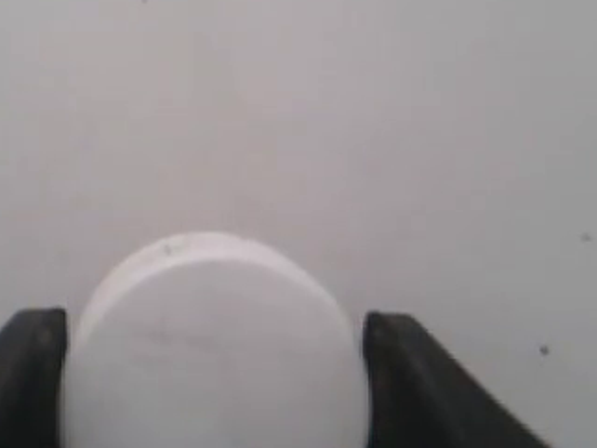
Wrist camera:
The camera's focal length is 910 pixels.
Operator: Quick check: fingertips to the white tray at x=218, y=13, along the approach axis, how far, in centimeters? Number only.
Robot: 3.9
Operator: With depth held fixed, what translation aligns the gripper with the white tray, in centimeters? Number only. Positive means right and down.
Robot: -0.1, -4.0
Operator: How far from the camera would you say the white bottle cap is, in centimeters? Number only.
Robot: 9.8
